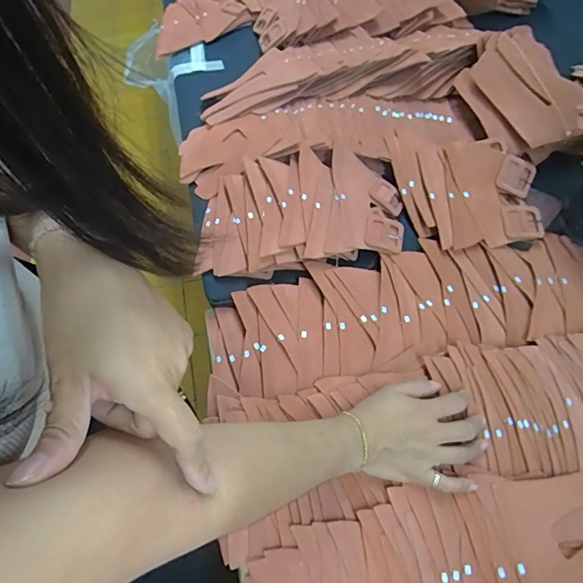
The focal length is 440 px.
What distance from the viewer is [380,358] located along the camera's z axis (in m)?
0.513

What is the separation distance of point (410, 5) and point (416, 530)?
773mm

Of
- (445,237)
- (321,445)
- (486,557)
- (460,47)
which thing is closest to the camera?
(321,445)

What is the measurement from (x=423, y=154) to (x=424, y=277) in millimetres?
179

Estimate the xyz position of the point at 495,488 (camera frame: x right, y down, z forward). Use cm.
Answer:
(20.6, 19.9, 44.1)

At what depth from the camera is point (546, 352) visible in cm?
50.3

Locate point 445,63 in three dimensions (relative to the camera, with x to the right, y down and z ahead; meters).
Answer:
(0.230, -0.340, 0.653)

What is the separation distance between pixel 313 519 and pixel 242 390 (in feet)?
0.523

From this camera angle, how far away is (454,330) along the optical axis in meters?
0.527

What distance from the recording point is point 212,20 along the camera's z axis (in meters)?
0.816

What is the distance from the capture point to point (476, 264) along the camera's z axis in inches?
22.05

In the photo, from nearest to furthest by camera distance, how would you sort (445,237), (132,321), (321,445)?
(132,321)
(321,445)
(445,237)

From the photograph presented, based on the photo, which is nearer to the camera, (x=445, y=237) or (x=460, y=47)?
(x=445, y=237)

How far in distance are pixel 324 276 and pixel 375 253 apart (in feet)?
0.256

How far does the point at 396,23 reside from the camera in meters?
0.722

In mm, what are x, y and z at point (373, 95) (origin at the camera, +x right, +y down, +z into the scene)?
(123, -294, 655)

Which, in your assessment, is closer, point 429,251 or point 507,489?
point 507,489

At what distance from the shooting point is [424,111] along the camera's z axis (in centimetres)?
65.7

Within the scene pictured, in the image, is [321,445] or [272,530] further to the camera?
[272,530]

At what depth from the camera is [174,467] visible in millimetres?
246

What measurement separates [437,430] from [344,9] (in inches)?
27.05

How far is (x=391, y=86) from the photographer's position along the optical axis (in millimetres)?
656

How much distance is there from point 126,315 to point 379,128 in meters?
0.516
